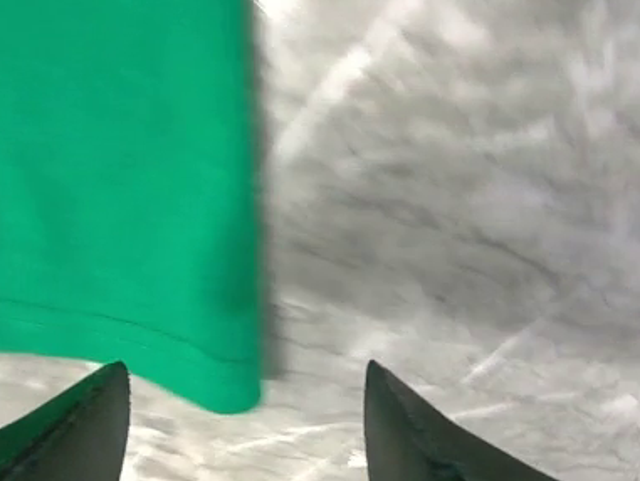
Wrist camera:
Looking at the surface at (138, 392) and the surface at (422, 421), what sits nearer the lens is the surface at (422, 421).
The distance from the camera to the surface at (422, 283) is 0.166 m.
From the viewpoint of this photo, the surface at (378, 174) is 0.152 m away.
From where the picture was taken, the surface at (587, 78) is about 0.133 m away.
